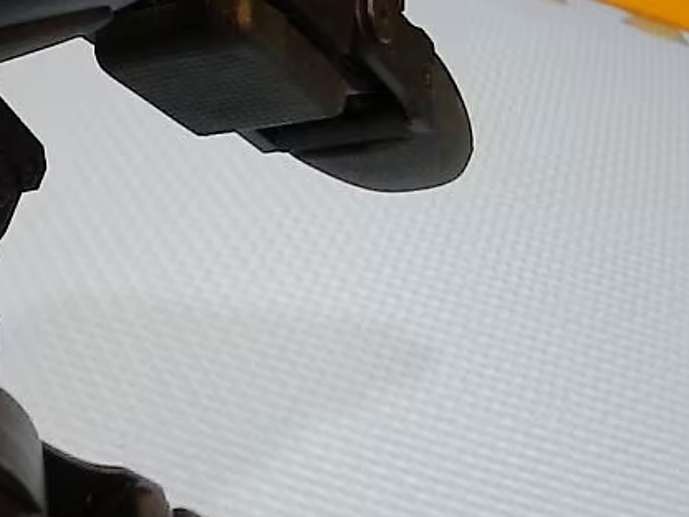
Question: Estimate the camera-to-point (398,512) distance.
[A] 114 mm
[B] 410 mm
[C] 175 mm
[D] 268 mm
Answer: [D]

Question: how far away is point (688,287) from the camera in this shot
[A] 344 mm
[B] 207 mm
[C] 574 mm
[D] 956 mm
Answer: [A]

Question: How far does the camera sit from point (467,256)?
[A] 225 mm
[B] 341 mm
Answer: [B]

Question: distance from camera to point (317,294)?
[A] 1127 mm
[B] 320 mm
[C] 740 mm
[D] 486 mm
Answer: [B]

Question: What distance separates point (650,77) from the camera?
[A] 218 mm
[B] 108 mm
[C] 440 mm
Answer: [C]

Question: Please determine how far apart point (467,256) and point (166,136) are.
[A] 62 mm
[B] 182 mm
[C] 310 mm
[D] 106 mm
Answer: [D]

